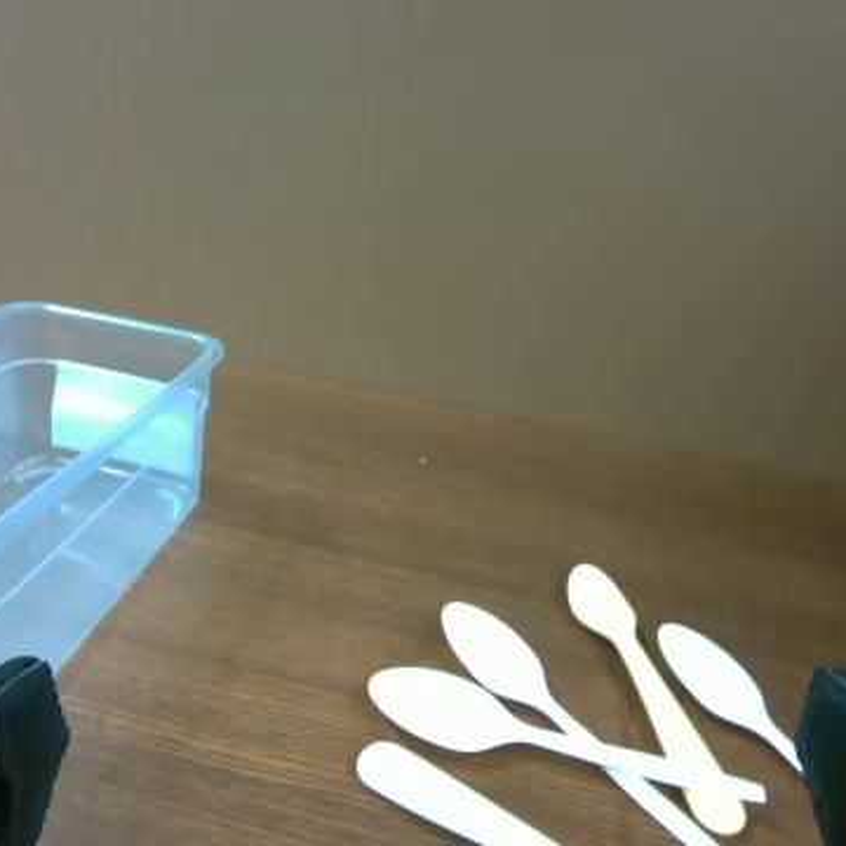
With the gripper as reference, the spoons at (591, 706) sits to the right.
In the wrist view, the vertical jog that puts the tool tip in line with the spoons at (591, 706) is 201 millimetres down.
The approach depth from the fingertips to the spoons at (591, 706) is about 200 millimetres.
